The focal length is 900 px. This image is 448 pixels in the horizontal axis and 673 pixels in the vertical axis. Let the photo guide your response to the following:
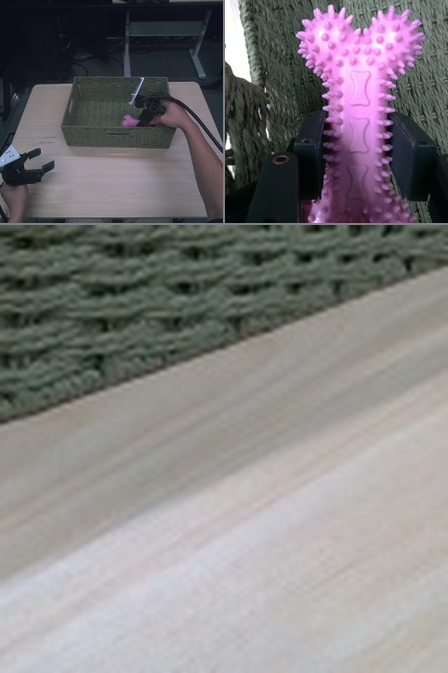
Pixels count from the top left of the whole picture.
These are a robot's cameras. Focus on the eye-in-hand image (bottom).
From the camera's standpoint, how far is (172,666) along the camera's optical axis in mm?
199

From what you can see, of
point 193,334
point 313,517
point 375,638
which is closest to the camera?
point 375,638

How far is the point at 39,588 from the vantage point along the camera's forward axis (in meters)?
0.20

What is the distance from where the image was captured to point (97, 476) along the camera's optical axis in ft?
0.77

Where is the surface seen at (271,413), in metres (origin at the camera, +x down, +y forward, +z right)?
(-0.011, 0.274, 0.013)

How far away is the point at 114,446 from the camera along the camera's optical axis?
9.59 inches

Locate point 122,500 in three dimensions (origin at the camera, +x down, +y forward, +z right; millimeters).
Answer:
(13, 230, -27)

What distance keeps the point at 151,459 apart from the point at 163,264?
0.05 m

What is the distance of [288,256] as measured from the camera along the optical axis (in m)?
0.28

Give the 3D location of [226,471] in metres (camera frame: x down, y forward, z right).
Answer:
(0.006, 0.249, -0.001)

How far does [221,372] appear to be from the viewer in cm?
28.2

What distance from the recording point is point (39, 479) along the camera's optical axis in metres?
0.23

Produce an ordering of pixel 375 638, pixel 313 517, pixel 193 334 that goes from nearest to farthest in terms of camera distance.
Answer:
pixel 375 638 → pixel 313 517 → pixel 193 334

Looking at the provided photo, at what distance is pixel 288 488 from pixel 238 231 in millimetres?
75

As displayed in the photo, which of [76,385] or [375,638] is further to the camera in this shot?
[76,385]

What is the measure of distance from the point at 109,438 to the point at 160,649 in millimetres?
67

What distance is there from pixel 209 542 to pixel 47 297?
0.240 feet

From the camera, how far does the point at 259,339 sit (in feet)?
0.98

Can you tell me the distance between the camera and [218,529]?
233 mm

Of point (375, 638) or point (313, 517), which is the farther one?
point (313, 517)

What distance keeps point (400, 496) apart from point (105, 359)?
0.297ft

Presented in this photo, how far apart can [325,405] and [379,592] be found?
0.231 feet
